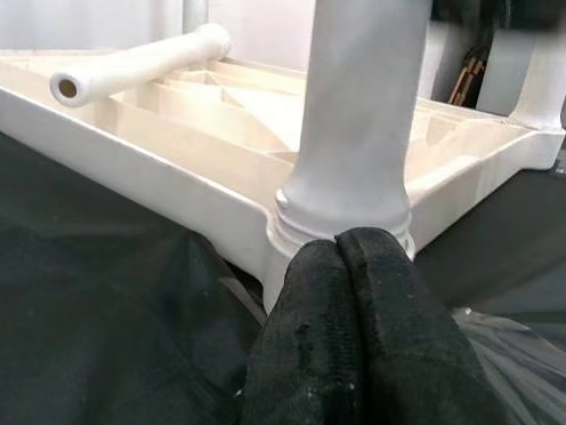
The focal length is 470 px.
Operator: Now determine: the spot at pixel [143, 366] or the spot at pixel [365, 342], which is farther from the camera?
a. the spot at pixel [143, 366] b. the spot at pixel [365, 342]
Robot: a
Operator: Depth to the spot at pixel [488, 305], please.
a. 20.1 centimeters b. 11.3 centimeters c. 6.4 centimeters
Robot: a
Operator: If you measured from the camera, would the spot at pixel [245, 216] or the spot at pixel [314, 197] be closer?
a. the spot at pixel [245, 216] b. the spot at pixel [314, 197]
Robot: b
Operator: How much distance separates the camera from the spot at pixel [379, 144]?
a. 49.6 centimeters b. 14.4 centimeters c. 26.7 centimeters d. 92.3 centimeters
Robot: b
Operator: Tell me the distance from the camera to the spot at pixel [71, 411].
a. 5.5 centimeters b. 8.5 centimeters c. 13.1 centimeters d. 3.6 centimeters
Robot: c
